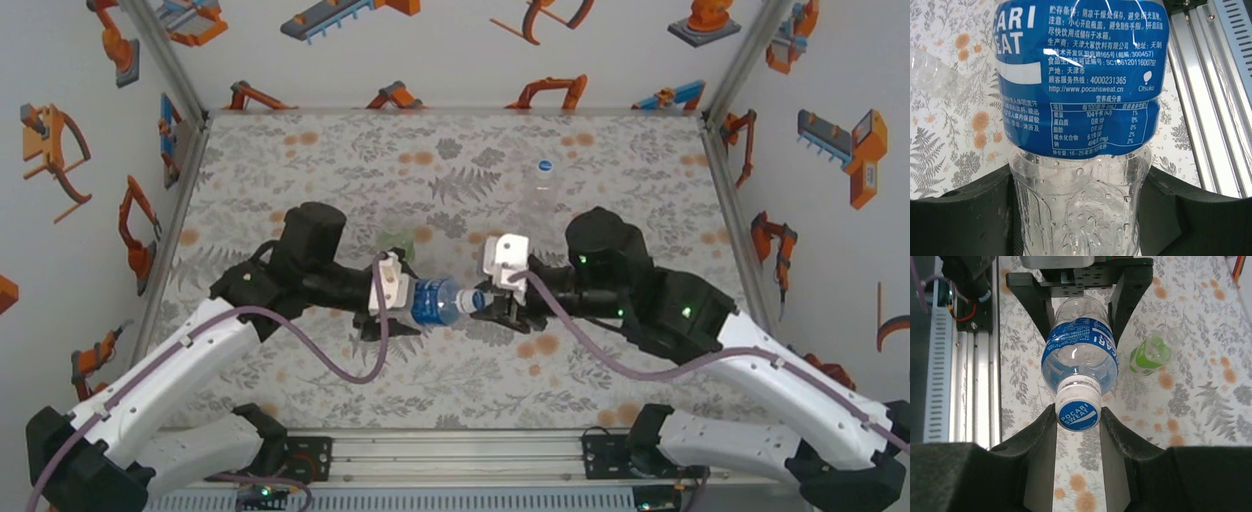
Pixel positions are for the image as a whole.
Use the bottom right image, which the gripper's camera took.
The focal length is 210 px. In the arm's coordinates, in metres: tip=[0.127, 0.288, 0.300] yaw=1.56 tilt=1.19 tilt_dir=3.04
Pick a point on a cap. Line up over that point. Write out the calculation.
Cap: at (1077, 410)
Where the gripper would land: (1079, 410)
Error right in the picture ≈ -0.006 m
Error up in the picture ≈ -0.004 m
Picture right, in the arm's axes = (cos(yaw), sin(yaw)) = (cos(1.56), sin(1.56)) = (0.011, 1.000)
Picture up, in the arm's axes = (-sin(yaw), cos(yaw)) = (-1.000, 0.011)
Move = error right × picture right + error up × picture up = -0.006 × (0.011, 1.000) + (-0.004) × (-1.000, 0.011) = (0.004, -0.006) m
New position = tip + move = (0.127, 0.288) + (0.004, -0.006) = (0.131, 0.282) m
Length of the move = √(0.004² + (-0.006)²) = 0.007 m
Already lined up (within 0.02 m)? 0.007 < 0.02, so yes
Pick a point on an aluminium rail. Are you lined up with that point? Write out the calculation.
Aluminium rail: at (964, 390)
Where the gripper would land: (1079, 410)
Error right in the picture ≈ -0.173 m
Error up in the picture ≈ 0.083 m
Picture right, in the arm's axes = (cos(yaw), sin(yaw)) = (cos(1.56), sin(1.56)) = (0.011, 1.000)
Picture up, in the arm's axes = (-sin(yaw), cos(yaw)) = (-1.000, 0.011)
Move = error right × picture right + error up × picture up = -0.173 × (0.011, 1.000) + 0.083 × (-1.000, 0.011) = (-0.085, -0.172) m
New position = tip + move = (0.127, 0.288) + (-0.085, -0.172) = (0.042, 0.116) m
Length of the move = √((-0.085)² + (-0.172)²) = 0.192 m
Lined up (within 0.02 m)? 0.192 ≥ 0.02, so no
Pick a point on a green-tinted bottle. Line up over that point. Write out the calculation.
Green-tinted bottle: at (1147, 354)
Where the gripper would land: (1079, 410)
Error right in the picture ≈ 0.171 m
Error up in the picture ≈ 0.149 m
Picture right, in the arm's axes = (cos(yaw), sin(yaw)) = (cos(1.56), sin(1.56)) = (0.011, 1.000)
Picture up, in the arm's axes = (-sin(yaw), cos(yaw)) = (-1.000, 0.011)
Move = error right × picture right + error up × picture up = 0.171 × (0.011, 1.000) + 0.149 × (-1.000, 0.011) = (-0.147, 0.173) m
New position = tip + move = (0.127, 0.288) + (-0.147, 0.173) = (-0.020, 0.461) m
Length of the move = √((-0.147)² + 0.173²) = 0.227 m
Already lined up (within 0.02 m)? 0.227 ≥ 0.02, so no
